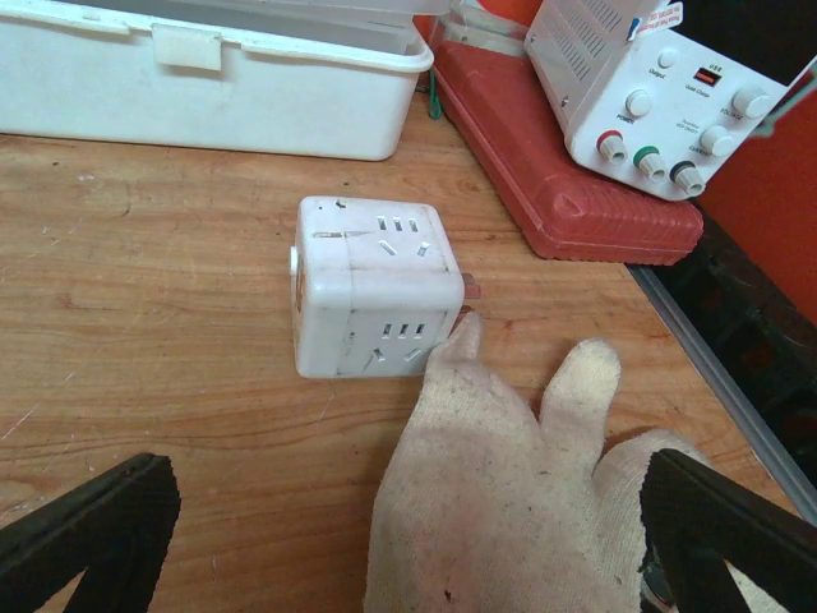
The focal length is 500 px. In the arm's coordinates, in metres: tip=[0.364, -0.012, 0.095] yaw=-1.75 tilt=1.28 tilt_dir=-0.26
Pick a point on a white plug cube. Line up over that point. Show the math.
White plug cube: pixel (370, 287)
Spot straight below the gripper: (346, 599)
Gap right in the picture ≈ -0.008 m, after correcting for the viewing angle (in raw pixels, the point is right of the landing spot)
Gap up in the picture ≈ 0.081 m
Picture right, in the arm's axes = (cos(yaw), sin(yaw)) = (cos(-1.75), sin(-1.75)) = (-0.178, -0.984)
Picture up, in the arm's axes = (-sin(yaw), cos(yaw)) = (0.984, -0.178)
Move = gap right × picture right + gap up × picture up = -0.008 × (-0.178, -0.984) + 0.081 × (0.984, -0.178) = (0.081, -0.007) m
Target = tip + move = (0.364, -0.012) + (0.081, -0.007) = (0.445, -0.019) m
Distance to move = √(0.081² + (-0.007)²) = 0.081 m
Lined up already (within 0.02 m)? 0.081 ≥ 0.02, so no
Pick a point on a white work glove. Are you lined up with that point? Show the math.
White work glove: pixel (511, 498)
Spot straight below the gripper: (346, 599)
Gap right in the picture ≈ 0.052 m
Gap up in the picture ≈ 0.031 m
Picture right, in the arm's axes = (cos(yaw), sin(yaw)) = (cos(-1.75), sin(-1.75)) = (-0.178, -0.984)
Picture up, in the arm's axes = (-sin(yaw), cos(yaw)) = (0.984, -0.178)
Move = gap right × picture right + gap up × picture up = 0.052 × (-0.178, -0.984) + 0.031 × (0.984, -0.178) = (0.021, -0.057) m
Target = tip + move = (0.364, -0.012) + (0.021, -0.057) = (0.385, -0.069) m
Distance to move = √(0.021² + (-0.057)²) = 0.061 m
Lined up (within 0.02 m)? 0.061 ≥ 0.02, so no
